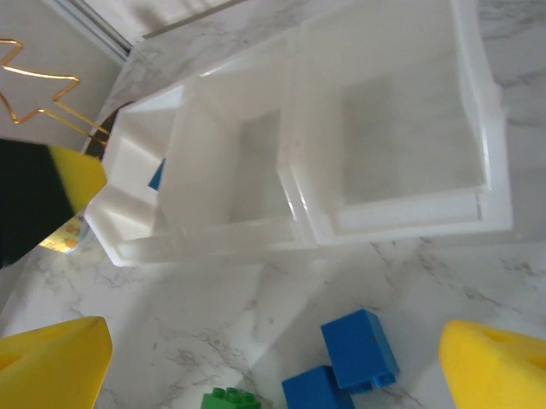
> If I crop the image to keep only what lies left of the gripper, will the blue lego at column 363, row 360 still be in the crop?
No.
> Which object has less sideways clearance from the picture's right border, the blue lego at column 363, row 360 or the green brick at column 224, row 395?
The blue lego.
